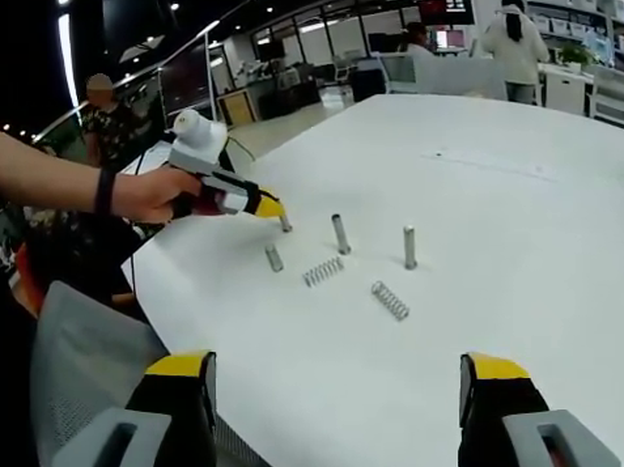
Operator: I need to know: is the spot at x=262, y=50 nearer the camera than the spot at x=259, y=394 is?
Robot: no
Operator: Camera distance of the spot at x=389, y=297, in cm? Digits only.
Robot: 28.2
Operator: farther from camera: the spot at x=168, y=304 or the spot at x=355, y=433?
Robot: spot at x=168, y=304
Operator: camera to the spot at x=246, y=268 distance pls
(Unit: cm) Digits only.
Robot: 39.7
